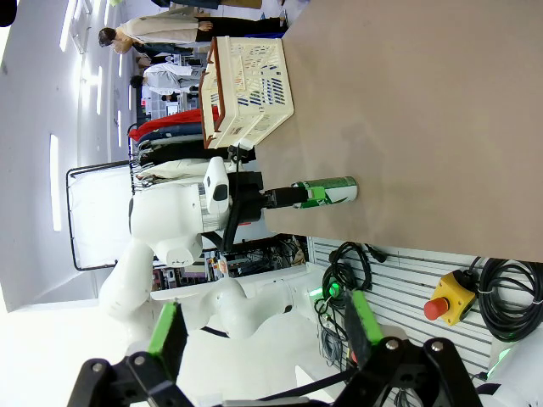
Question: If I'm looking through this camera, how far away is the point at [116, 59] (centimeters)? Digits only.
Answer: 597.3

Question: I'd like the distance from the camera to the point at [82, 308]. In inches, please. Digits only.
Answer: 65.9

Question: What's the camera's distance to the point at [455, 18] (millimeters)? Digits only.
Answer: 297

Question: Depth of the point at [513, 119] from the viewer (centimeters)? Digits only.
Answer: 26.2

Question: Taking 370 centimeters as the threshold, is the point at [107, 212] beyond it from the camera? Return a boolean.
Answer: false

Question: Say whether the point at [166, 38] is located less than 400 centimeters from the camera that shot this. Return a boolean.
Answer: true

